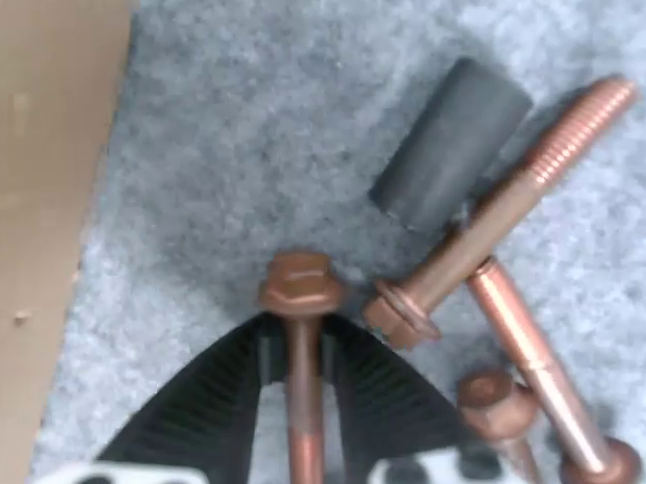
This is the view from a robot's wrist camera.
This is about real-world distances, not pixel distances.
The straight-line distance between the spot at pixel (404, 311) and the spot at pixel (143, 278) is 6.8 centimetres.
The camera sees the spot at pixel (567, 453) at a depth of 12.6 centimetres.
In camera coordinates, the spot at pixel (404, 311) has a depth of 10.8 centimetres.
The spot at pixel (541, 206) lies at a distance from the spot at pixel (211, 98) of about 8.3 centimetres.
The range from the camera to the spot at pixel (336, 269) is 12.1 centimetres.
The distance from the spot at pixel (336, 269) to the spot at pixel (362, 149) is 3.1 centimetres.
The range from the camera to the spot at pixel (143, 278) is 12.4 centimetres.
From where the picture was taken, the spot at pixel (211, 98) is about 11.0 centimetres away.
